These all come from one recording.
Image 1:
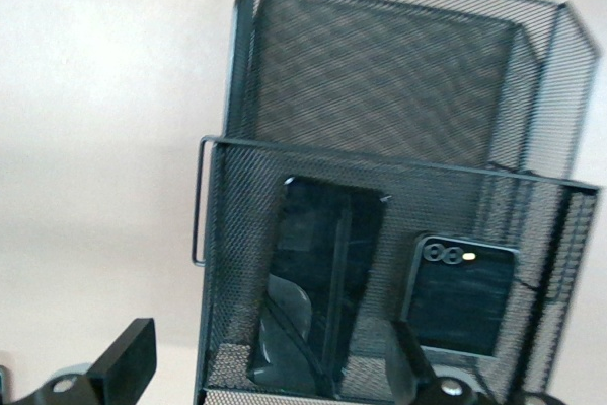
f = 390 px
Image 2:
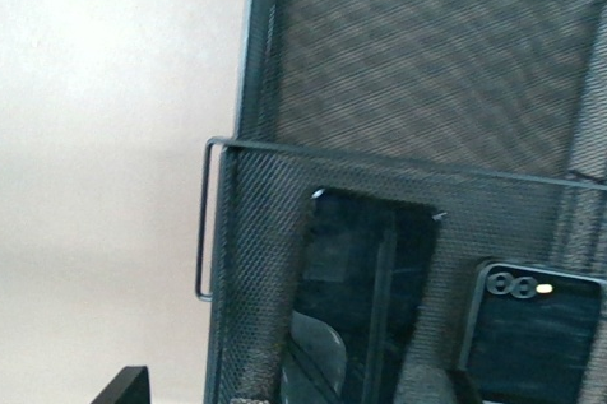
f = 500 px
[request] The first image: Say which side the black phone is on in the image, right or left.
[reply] right
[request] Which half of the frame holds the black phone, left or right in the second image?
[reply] right
